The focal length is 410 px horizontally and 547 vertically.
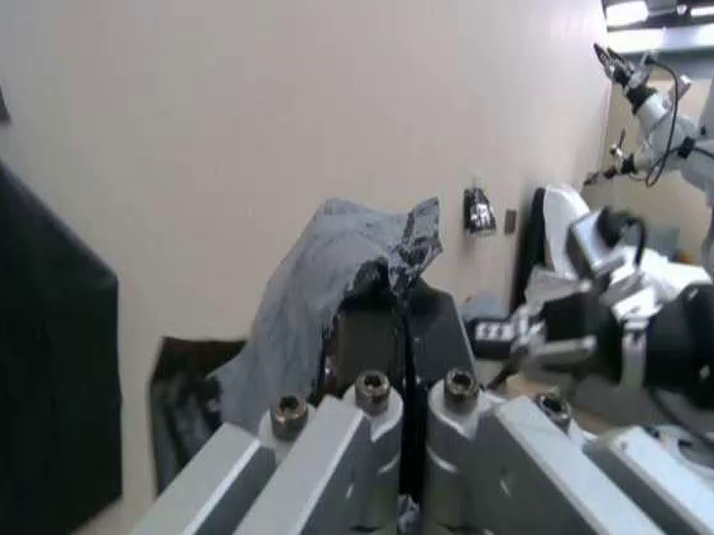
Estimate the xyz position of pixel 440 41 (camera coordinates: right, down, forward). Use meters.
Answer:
(0.231, -0.472, 1.145)

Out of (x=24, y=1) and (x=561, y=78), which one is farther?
(x=561, y=78)

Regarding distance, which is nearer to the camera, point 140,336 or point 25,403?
point 25,403

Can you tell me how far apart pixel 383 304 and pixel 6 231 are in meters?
0.465

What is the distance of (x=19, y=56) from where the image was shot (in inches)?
16.59

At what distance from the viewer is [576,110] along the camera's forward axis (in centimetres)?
259.9

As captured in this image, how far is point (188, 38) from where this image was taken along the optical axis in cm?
56.7

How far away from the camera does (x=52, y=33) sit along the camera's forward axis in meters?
0.442

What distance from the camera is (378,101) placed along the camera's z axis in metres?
0.947

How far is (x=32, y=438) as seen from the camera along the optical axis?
44.3 cm

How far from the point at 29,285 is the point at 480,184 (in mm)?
1377

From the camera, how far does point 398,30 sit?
97.4 centimetres

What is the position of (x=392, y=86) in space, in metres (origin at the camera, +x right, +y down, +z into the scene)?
(0.084, -0.325, 0.986)

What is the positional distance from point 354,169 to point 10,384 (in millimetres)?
660

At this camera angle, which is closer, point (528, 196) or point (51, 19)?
point (51, 19)

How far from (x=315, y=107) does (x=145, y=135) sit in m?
0.334

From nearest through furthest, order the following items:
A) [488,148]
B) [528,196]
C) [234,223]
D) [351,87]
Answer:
[234,223] → [351,87] → [488,148] → [528,196]

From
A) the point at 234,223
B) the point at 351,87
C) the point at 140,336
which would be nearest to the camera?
the point at 140,336

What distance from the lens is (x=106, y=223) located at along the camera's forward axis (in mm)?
513

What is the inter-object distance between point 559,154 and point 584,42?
58.1 cm

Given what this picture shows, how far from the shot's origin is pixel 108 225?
514mm

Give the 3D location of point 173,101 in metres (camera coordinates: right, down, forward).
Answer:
(-0.253, -0.172, 0.562)

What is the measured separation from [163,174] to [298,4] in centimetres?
33.8
